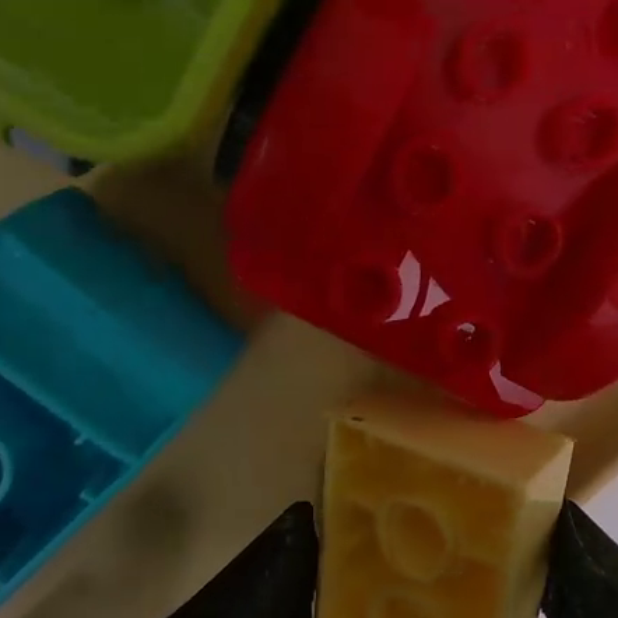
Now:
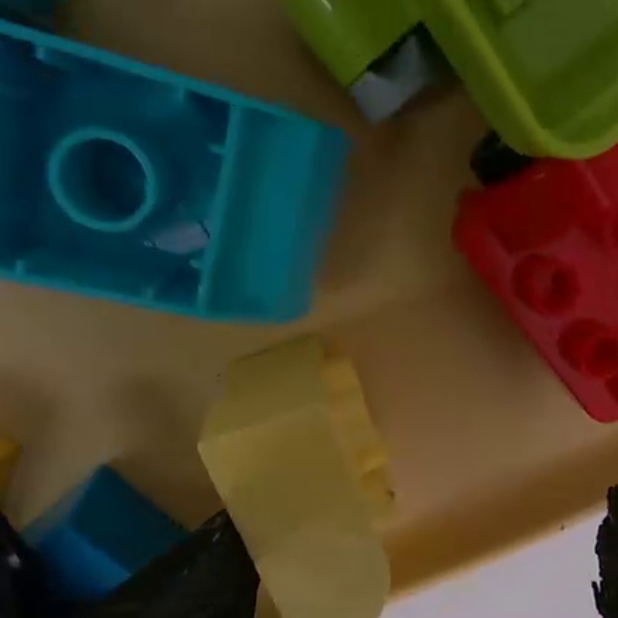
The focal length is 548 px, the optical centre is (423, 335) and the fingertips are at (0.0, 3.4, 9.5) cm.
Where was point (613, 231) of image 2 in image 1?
[411, 193]
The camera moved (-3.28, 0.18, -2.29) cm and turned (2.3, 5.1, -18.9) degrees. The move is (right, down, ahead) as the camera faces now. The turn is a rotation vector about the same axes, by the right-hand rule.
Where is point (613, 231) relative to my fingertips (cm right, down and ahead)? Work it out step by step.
In image 1: (411, 193)
Lens distortion: small
With the camera's turn undone = (411, 193) rotated by (-2.3, -5.1, 18.9) degrees = (406, 211)
Parallax in x = 406 - 613 = -207 px
Pixels from centre = 406 - 423 = -17 px
Depth = (focal length · move right - pixels from centre · move ahead) / parallax = (548 · (-3.28) - (-17) · (-2.29)) / (-207) = (-1797.44 - 38.93) / (-207) = -1836.37 / (-207) = 8.9 cm
Right of the camera = (x - centre x) · depth / focal length = (613 - 423) · 8.9 / 548 = 3.1 cm
Down from the camera = (y - centre y) · depth / focal length = (231 - 335) · 8.9 / 548 = -1.7 cm
From the fingertips = (right, down, depth) - fingertips = (3.1, -1.7, 8.9) - (0.0, 3.4, 9.5) = (3.1, -5.1, -0.6) cm
If I closed now, would that point be between the fingertips? no
